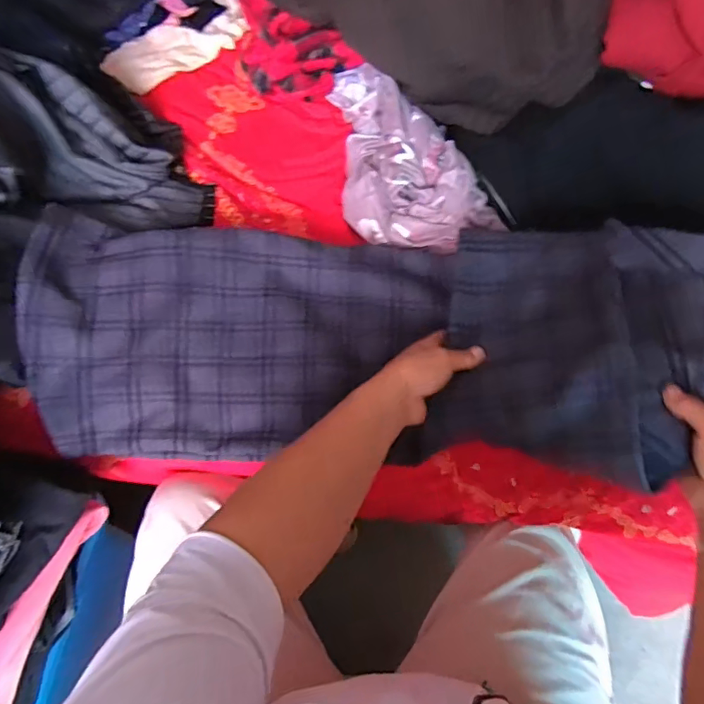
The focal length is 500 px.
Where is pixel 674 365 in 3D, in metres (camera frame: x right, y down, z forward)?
(0.282, 0.012, 0.417)

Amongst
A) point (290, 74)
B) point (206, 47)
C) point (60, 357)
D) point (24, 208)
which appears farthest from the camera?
point (206, 47)

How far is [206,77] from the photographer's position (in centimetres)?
78.2

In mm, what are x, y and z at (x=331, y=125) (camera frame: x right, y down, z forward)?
(-27, -326, 733)

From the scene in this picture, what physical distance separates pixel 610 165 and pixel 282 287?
0.42 metres

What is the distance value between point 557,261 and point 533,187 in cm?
19.1

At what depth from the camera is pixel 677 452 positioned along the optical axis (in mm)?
391

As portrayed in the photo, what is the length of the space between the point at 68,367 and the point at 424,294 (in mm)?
372

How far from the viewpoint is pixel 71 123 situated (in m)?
0.61

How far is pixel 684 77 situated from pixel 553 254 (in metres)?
0.27

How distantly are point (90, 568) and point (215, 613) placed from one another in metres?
0.45

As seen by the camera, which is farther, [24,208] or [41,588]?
[24,208]

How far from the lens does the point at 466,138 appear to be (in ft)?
2.20

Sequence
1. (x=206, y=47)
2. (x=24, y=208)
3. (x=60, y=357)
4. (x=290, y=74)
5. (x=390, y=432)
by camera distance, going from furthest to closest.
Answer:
(x=206, y=47)
(x=290, y=74)
(x=24, y=208)
(x=60, y=357)
(x=390, y=432)

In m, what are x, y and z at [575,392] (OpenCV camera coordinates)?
(0.196, 0.036, 0.421)

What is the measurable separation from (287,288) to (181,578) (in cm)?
33.7

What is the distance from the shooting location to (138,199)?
635mm

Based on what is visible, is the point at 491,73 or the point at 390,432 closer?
the point at 390,432

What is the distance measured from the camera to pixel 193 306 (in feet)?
1.80

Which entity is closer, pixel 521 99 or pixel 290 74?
pixel 521 99

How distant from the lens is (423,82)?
2.121ft

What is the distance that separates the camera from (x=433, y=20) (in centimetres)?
60.8

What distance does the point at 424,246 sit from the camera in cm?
57.5
